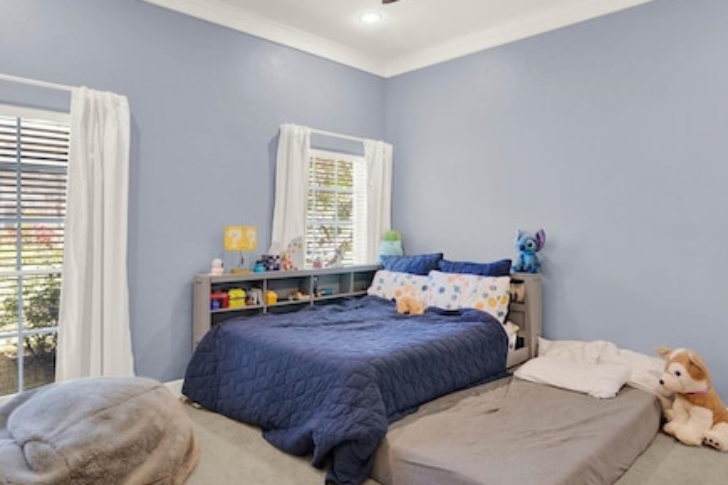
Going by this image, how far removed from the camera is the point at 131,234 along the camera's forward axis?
3315 millimetres

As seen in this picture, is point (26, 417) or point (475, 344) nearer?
point (26, 417)

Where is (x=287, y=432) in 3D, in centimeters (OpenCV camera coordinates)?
(-42, 102, 271)

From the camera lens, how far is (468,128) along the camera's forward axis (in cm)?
456

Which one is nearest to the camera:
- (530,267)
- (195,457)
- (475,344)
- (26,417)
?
(26,417)

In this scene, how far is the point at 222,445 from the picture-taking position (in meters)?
2.78

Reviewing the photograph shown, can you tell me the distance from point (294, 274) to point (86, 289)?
1.53m

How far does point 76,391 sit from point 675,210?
3713 millimetres

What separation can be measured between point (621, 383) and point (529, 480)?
58.0 inches

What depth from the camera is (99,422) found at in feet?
6.91

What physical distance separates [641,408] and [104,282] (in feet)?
10.6

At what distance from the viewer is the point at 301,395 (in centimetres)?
270

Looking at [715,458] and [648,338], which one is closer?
[715,458]

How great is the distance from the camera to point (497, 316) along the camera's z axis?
147 inches

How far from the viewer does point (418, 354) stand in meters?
2.87

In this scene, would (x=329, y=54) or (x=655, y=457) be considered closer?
(x=655, y=457)

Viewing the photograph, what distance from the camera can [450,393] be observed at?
3.07 meters

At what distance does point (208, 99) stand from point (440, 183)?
2.23 m

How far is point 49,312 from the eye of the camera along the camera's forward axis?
3052mm

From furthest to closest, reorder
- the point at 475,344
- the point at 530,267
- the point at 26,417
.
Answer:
the point at 530,267 > the point at 475,344 > the point at 26,417

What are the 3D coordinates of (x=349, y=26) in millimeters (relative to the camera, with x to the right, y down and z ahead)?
(-128, -1828, 4179)

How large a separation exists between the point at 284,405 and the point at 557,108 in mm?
3032

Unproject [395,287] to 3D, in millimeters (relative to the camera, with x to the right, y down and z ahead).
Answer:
(253, 380, 4309)
